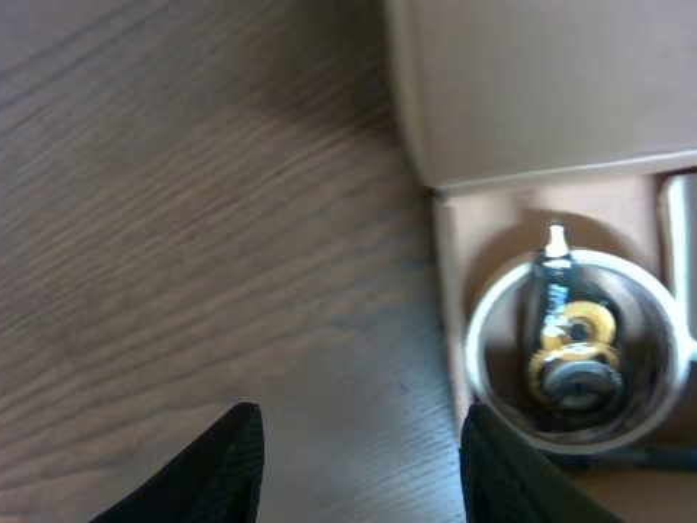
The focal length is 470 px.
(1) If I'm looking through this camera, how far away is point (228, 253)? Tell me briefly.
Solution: 25.0 centimetres, roughly.
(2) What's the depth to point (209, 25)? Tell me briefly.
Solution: 23.7 centimetres, roughly.
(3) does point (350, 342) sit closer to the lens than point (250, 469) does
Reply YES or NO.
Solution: NO
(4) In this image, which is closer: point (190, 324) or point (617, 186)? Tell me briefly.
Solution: Point (617, 186) is nearer.
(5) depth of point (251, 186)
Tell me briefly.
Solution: Its depth is about 24.3 centimetres.
